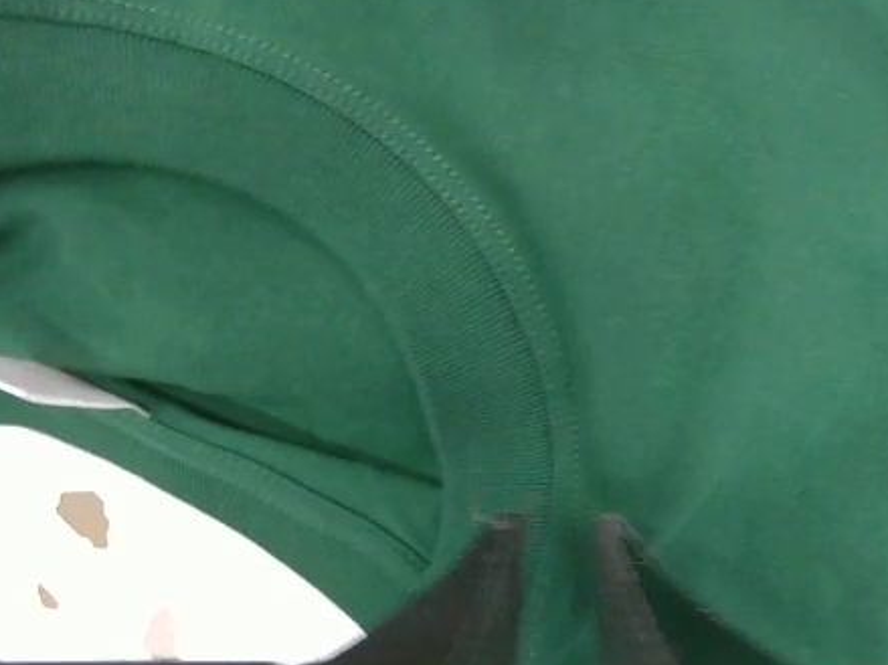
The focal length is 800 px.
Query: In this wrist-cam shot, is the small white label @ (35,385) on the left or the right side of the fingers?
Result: left
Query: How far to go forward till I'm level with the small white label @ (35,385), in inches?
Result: approximately 1.1 inches
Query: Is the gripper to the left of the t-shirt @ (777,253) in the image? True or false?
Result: true
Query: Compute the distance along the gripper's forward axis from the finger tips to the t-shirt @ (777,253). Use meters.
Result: approximately 0.041 meters
